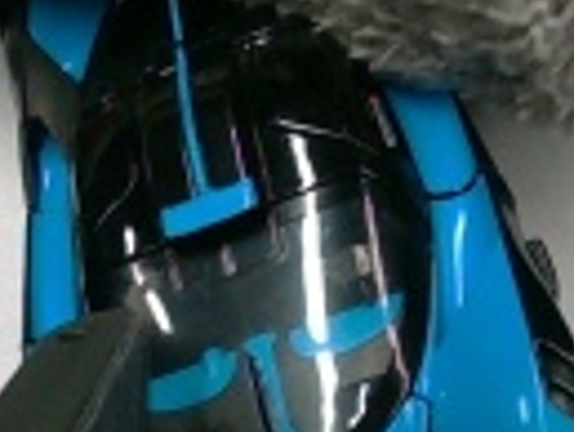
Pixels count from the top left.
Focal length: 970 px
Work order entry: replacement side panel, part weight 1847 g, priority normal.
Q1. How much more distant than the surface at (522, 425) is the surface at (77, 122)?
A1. Approx. 3.4 cm

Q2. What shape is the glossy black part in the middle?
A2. It is rounded and curved, like a dome or canopy.

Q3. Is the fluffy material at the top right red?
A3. No, the fluffy material is grey.

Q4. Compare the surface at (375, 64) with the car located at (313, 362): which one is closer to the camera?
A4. The car located at (313, 362)

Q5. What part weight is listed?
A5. 1847 g

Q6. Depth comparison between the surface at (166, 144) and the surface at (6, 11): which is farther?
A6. The surface at (6, 11)

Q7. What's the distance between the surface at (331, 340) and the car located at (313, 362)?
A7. Approx. 0.3 cm

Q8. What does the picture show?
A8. A close-up of a glossy black and bright blue object that looks like a toy car, with grey fluffy material at the top right.

